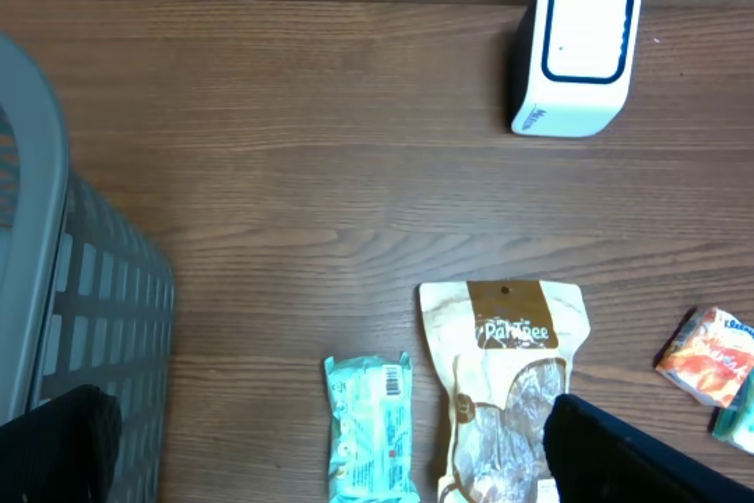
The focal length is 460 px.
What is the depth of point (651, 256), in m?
0.433
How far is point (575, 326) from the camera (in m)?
0.401
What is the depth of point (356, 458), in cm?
37.9
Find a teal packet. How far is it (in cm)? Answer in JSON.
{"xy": [372, 428], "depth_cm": 38.7}
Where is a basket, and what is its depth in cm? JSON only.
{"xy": [20, 280], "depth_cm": 13.1}
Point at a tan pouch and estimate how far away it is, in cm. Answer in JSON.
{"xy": [504, 377], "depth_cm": 38.0}
